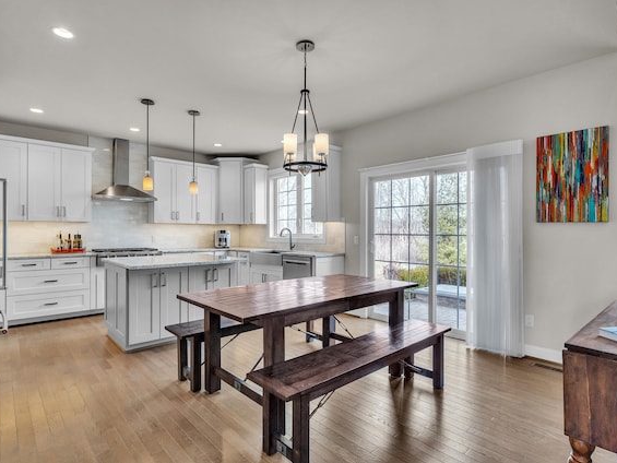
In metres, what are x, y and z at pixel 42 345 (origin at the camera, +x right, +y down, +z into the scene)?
(-2.84, 1.22, 3.72)

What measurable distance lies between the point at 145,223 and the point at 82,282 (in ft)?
5.06

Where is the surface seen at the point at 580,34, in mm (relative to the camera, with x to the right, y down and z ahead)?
(2032, -1475, 2708)

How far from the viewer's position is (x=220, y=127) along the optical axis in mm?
5110

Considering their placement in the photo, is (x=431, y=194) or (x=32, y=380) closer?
(x=32, y=380)

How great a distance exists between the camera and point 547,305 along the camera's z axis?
335 cm

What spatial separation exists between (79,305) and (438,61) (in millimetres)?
5273

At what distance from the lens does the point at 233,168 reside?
21.9 feet

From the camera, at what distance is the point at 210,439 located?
6.86ft

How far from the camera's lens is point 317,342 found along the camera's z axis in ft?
12.6

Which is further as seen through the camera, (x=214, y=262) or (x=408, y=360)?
(x=214, y=262)

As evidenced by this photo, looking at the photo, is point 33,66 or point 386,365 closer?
point 386,365

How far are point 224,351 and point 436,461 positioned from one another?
2236mm

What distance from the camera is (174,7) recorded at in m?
2.35

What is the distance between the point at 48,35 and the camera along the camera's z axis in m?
2.67

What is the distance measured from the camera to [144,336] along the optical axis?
11.6ft

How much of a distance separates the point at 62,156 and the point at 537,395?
619 centimetres

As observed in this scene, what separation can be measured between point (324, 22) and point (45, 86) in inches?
120

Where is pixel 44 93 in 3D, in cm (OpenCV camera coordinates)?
(-289, -151, 381)

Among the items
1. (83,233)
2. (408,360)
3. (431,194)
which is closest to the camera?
(408,360)

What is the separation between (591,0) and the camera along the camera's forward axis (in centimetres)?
232

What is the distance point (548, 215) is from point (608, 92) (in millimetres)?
1088

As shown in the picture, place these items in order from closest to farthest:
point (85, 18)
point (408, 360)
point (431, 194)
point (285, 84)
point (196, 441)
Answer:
point (196, 441)
point (85, 18)
point (408, 360)
point (285, 84)
point (431, 194)
